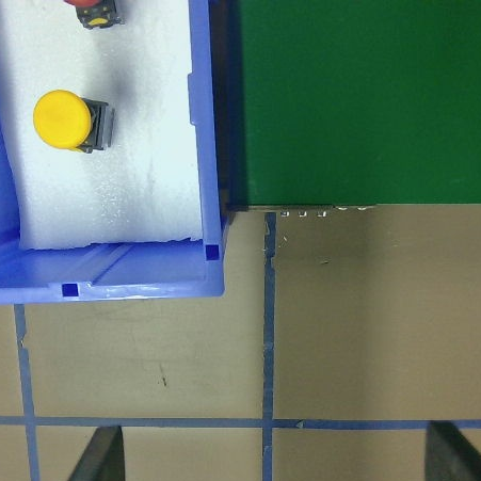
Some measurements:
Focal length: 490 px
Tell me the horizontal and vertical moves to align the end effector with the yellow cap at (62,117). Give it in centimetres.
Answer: For a straight-on approach to the yellow cap at (62,117), shift the end effector 12.3 cm to the left and 12.9 cm up.
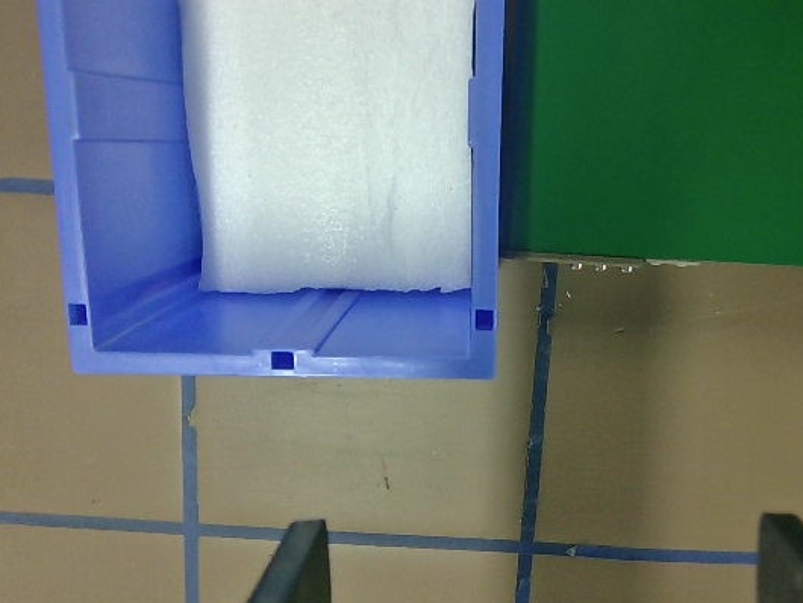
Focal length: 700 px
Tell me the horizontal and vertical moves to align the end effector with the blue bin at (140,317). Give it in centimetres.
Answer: For a straight-on approach to the blue bin, shift the end effector 19.4 cm to the left and 1.5 cm up.
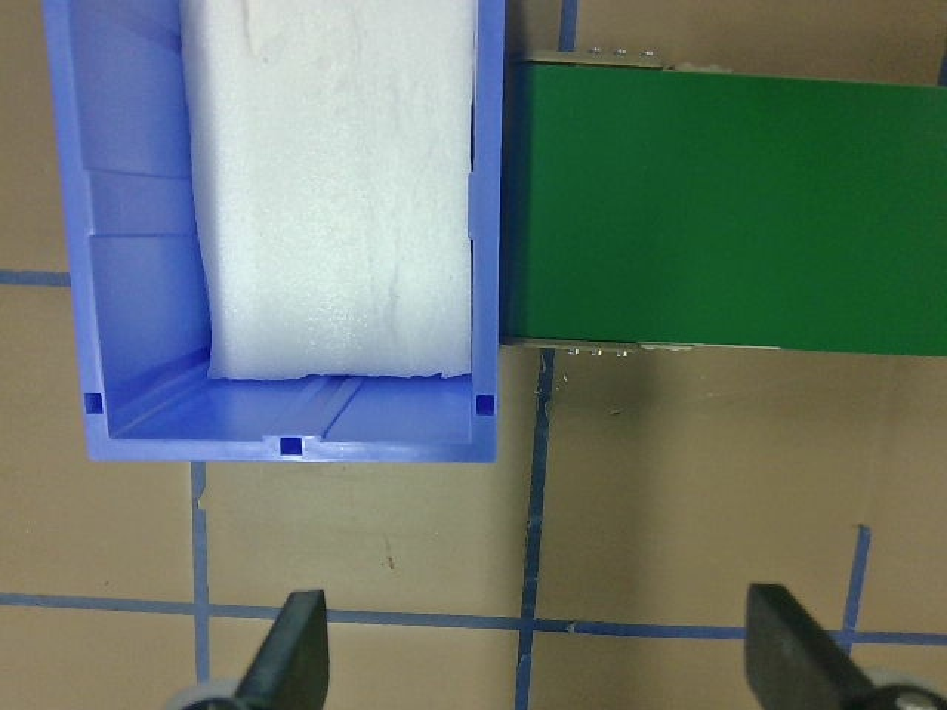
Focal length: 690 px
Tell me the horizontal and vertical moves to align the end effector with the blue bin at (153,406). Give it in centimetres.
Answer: For a straight-on approach to the blue bin, shift the end effector 19.2 cm to the left and 0.7 cm up.
